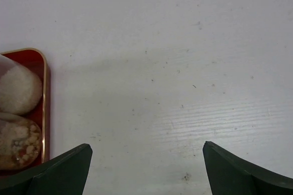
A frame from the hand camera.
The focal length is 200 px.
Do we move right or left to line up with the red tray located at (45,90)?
left
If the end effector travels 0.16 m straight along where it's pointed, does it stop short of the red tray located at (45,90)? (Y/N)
N
